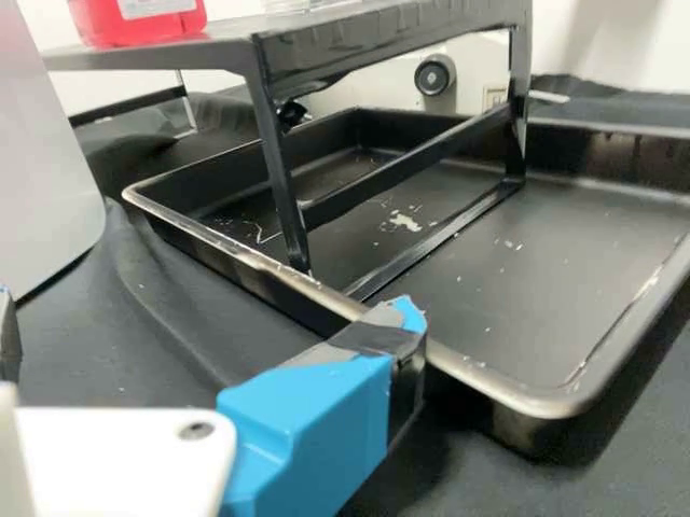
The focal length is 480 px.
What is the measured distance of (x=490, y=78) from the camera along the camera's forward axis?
0.53 m

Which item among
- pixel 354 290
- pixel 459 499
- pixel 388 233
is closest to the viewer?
pixel 459 499

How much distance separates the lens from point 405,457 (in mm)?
197

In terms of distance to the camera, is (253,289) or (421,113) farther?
(421,113)

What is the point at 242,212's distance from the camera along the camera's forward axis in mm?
448

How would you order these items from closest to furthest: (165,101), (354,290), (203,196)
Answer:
(354,290)
(203,196)
(165,101)

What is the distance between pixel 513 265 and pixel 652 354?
0.10m

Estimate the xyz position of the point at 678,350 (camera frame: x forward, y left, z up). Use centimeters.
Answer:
(22.8, -15.7, -4.2)

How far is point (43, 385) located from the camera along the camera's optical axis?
0.900 feet

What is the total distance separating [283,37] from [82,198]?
272 mm

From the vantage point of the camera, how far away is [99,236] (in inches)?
16.33

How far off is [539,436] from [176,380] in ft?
0.59

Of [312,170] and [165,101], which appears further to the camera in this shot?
[165,101]

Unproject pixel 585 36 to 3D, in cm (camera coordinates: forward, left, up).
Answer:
(61.8, -30.7, 28.3)

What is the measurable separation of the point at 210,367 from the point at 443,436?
108mm

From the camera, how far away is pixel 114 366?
27.8 cm

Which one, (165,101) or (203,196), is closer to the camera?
(203,196)

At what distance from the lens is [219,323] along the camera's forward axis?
301 millimetres

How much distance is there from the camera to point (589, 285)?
278 mm

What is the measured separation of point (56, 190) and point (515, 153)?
1.204 feet

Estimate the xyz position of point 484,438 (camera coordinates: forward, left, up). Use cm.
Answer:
(19.9, -5.8, -7.3)

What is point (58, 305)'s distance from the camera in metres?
0.35

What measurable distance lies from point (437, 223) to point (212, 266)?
17.0cm
